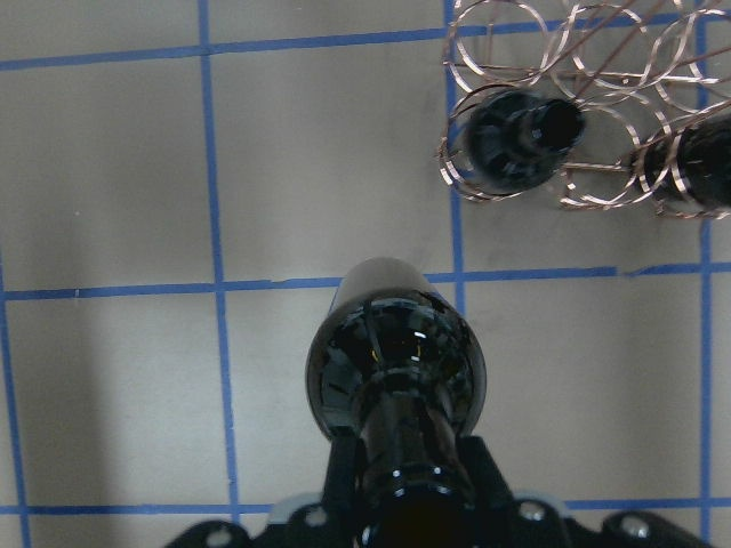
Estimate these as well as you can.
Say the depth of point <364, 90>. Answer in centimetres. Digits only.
51.1
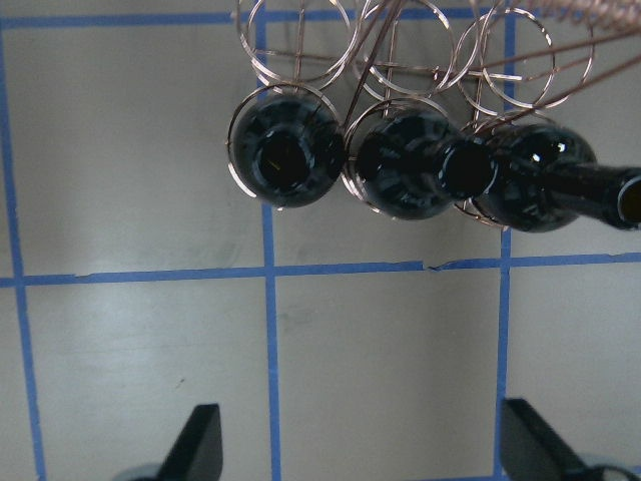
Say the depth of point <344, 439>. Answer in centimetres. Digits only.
48.7
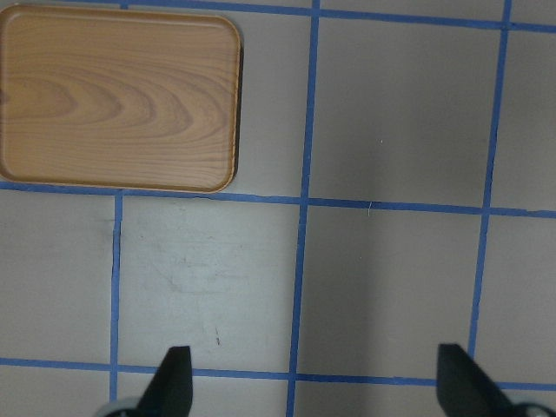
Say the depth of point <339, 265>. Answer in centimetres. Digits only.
53.5
